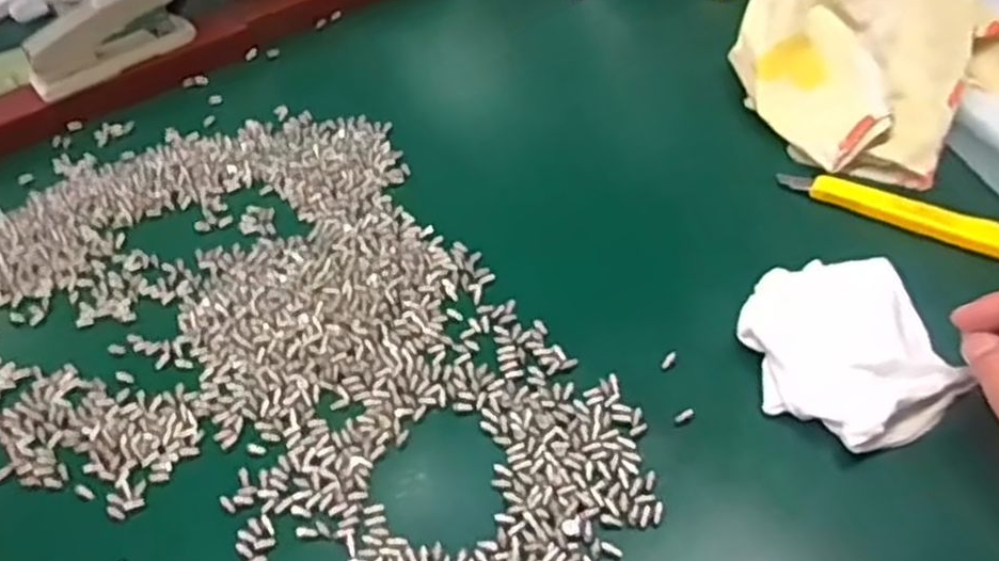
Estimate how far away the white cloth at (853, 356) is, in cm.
41.6
